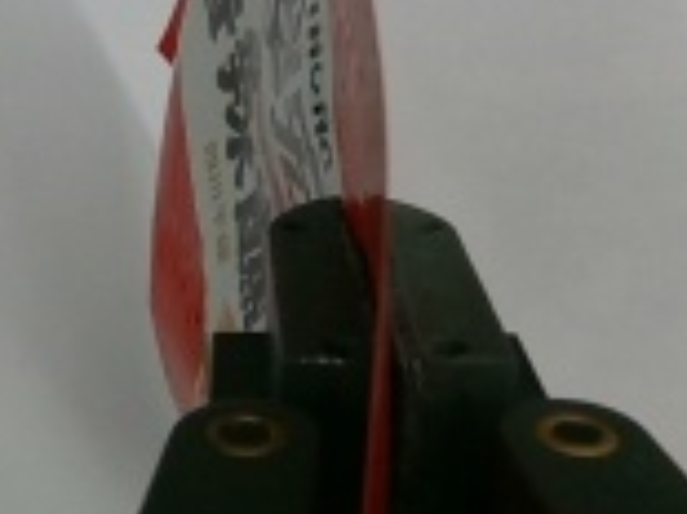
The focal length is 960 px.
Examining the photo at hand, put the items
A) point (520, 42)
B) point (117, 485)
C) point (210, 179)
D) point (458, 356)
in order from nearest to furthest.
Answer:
1. point (458, 356)
2. point (210, 179)
3. point (117, 485)
4. point (520, 42)

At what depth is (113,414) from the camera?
316mm

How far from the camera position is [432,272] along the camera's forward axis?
96mm

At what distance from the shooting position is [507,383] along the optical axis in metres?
0.08

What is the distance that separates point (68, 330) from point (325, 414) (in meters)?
0.25

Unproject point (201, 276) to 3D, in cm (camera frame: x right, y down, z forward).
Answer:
(-2.9, 0.4, 19.4)

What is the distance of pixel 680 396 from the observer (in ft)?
1.19

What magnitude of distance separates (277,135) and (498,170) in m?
0.24

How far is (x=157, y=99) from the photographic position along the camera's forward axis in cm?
33.8

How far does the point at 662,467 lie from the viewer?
71 millimetres

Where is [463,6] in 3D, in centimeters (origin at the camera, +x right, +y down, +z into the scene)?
(4.5, -9.7, 37.1)

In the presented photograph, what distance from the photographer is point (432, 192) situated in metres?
0.35

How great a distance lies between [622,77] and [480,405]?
0.33 m

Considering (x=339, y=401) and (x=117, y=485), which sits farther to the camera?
(x=117, y=485)

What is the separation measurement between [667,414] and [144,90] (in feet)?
0.73

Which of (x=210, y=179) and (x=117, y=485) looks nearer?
(x=210, y=179)

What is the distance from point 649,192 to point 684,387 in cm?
7.4

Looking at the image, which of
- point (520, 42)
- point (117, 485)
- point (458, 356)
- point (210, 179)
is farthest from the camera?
point (520, 42)

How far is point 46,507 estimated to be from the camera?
1.005 ft

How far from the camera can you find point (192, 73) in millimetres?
181

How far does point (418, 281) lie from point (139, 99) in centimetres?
26.3

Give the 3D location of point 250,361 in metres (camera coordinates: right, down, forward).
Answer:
(-0.009, 0.010, 0.092)

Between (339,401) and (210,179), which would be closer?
(339,401)
